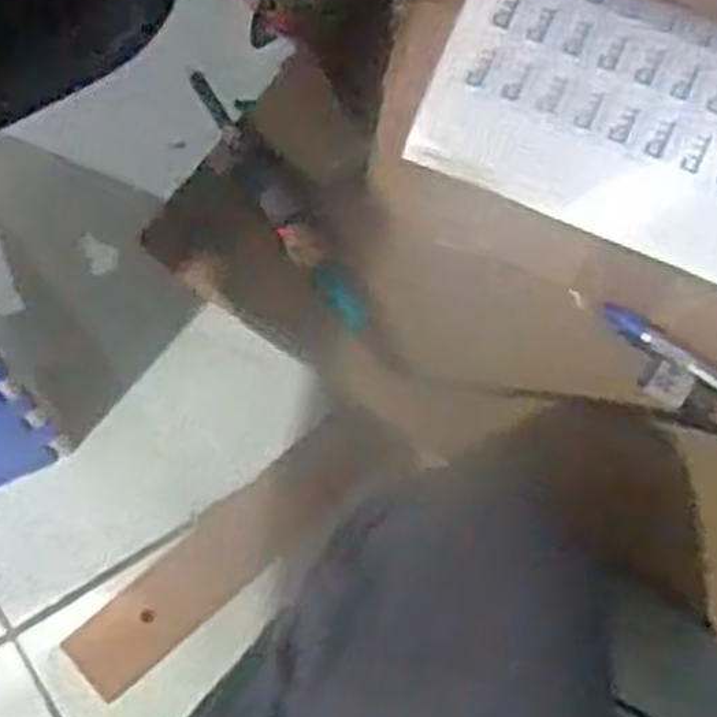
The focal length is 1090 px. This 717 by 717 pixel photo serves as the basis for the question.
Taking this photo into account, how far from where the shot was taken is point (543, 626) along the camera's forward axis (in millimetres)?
435

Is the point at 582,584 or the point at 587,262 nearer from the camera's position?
the point at 582,584

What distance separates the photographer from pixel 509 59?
440 millimetres

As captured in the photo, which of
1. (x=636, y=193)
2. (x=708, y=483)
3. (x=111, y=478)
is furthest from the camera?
(x=111, y=478)

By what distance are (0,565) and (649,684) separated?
377 millimetres

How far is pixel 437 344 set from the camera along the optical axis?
60.1 cm

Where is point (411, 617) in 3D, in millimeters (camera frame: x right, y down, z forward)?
(21, 103, 431)

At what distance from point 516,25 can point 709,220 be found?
10.8 cm

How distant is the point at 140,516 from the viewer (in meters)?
0.630

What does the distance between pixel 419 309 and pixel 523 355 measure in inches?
2.42

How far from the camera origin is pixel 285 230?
0.593m

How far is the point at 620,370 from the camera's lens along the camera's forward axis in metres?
0.594

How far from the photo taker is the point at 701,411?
1.925 feet

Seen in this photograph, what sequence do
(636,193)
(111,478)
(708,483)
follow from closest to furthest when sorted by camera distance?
(636,193)
(708,483)
(111,478)

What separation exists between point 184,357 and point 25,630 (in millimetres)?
185

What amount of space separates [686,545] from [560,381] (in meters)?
0.107

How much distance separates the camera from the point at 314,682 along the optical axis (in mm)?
425

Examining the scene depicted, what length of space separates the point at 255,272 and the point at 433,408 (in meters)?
0.122

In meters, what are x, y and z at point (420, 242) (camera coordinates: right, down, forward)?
(0.033, -0.062, 0.596)

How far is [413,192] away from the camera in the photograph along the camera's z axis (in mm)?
591

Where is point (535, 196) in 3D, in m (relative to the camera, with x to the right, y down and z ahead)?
(0.069, -0.063, 0.434)

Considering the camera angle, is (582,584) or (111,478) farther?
(111,478)
